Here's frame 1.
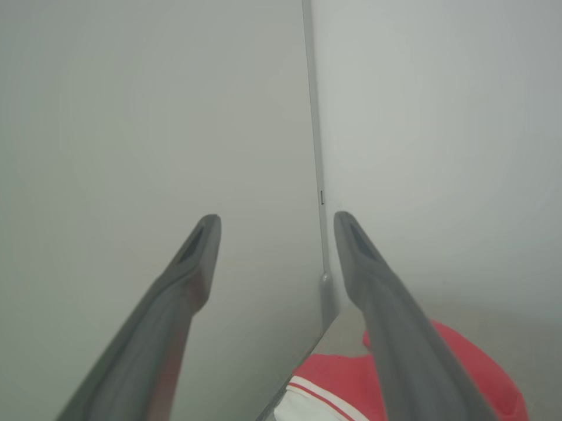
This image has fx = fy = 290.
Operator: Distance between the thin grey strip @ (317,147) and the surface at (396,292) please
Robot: about 60.4 centimetres
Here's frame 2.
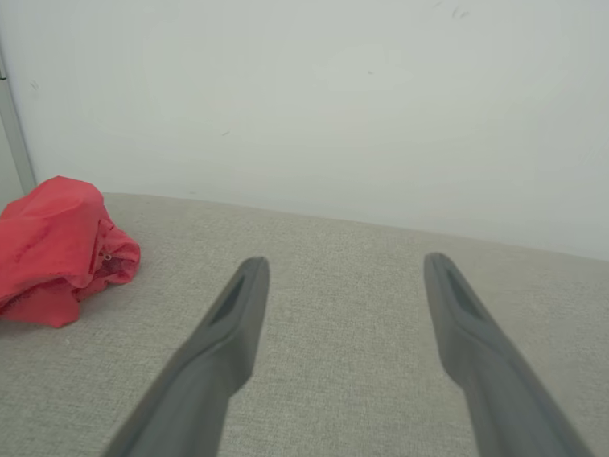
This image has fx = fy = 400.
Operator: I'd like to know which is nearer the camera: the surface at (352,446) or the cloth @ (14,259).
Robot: the surface at (352,446)
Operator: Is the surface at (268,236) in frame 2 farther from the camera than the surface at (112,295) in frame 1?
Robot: yes
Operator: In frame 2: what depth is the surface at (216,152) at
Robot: about 66.8 centimetres
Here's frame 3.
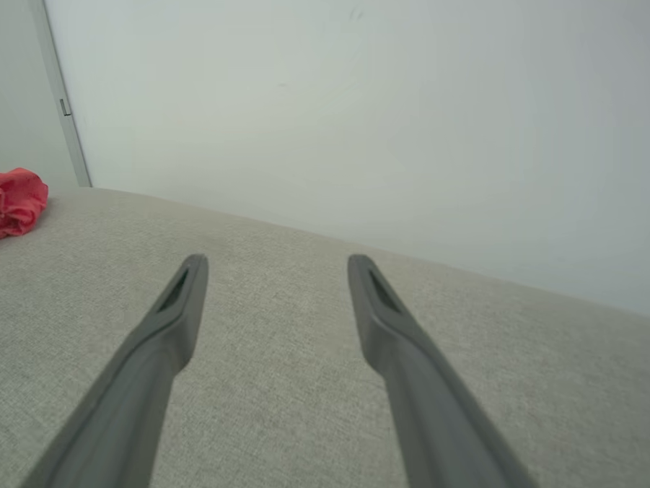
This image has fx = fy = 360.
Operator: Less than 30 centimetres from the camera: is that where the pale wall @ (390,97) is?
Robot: no
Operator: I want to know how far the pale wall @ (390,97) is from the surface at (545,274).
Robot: about 32.2 centimetres
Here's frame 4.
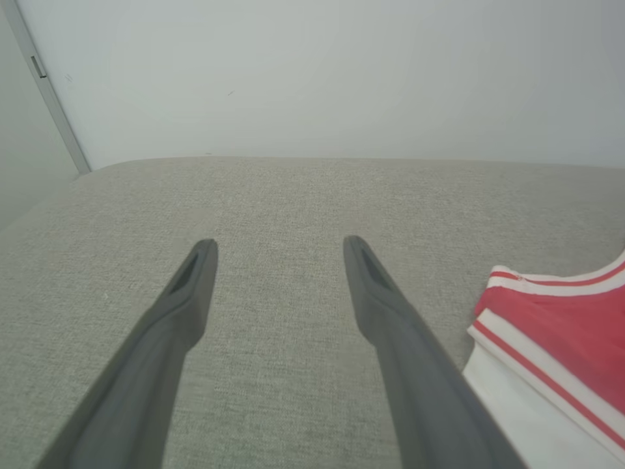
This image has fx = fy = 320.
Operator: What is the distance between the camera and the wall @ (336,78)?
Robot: about 50.5 centimetres
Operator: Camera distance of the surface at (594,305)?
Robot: about 19.9 centimetres
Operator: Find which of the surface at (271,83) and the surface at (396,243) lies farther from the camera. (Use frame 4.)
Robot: the surface at (271,83)
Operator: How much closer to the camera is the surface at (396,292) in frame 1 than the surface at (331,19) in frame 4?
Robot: 38.8 centimetres
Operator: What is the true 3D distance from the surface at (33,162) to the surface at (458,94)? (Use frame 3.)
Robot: about 83.5 centimetres
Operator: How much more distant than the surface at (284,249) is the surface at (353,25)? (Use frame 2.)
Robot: about 14.1 centimetres
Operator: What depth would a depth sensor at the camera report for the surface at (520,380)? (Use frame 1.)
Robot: about 30.5 centimetres
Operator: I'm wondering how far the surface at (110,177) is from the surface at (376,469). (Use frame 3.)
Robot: about 86.4 centimetres
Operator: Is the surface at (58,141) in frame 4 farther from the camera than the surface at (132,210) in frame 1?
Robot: yes
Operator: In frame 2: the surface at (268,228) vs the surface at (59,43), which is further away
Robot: the surface at (59,43)
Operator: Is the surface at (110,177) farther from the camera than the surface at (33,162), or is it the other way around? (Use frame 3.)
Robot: the surface at (110,177)
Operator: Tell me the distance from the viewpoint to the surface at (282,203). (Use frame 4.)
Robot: about 30.4 centimetres
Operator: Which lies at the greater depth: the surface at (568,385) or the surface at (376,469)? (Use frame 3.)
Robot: the surface at (568,385)
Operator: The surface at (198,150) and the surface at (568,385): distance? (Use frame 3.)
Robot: about 64.0 centimetres
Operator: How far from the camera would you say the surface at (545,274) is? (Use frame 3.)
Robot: about 52.2 centimetres
